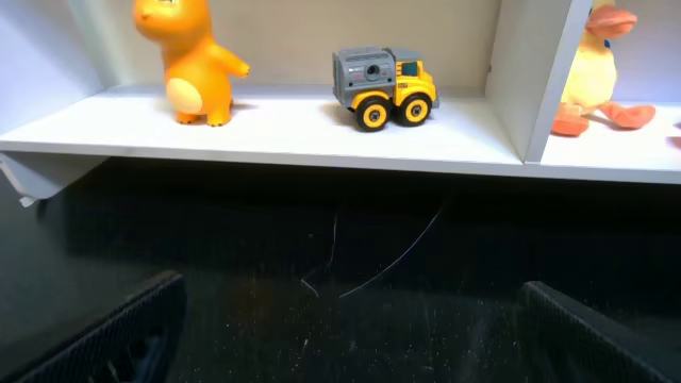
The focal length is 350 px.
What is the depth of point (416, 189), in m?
0.409
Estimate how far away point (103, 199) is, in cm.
42.5
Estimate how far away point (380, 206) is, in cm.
38.6
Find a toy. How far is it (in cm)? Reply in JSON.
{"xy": [381, 79], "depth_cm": 31.3}
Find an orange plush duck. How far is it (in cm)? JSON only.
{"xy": [592, 79], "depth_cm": 31.0}
